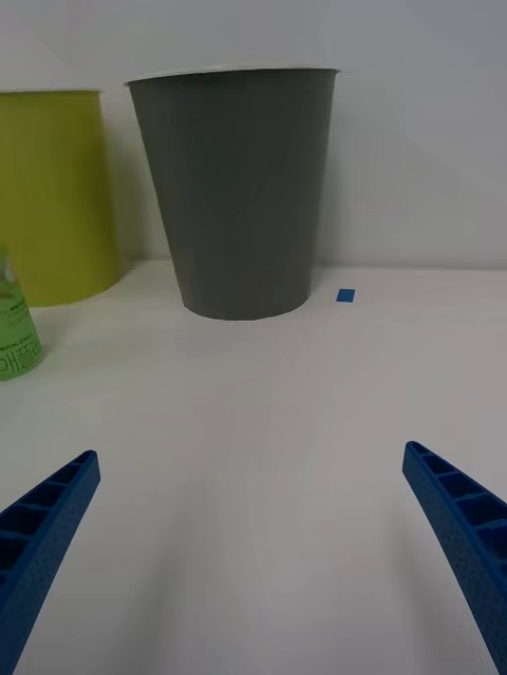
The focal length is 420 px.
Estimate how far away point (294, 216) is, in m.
0.403
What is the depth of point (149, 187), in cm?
59.5
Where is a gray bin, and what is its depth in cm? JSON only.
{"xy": [238, 191], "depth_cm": 37.2}
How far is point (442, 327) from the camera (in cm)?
41.2
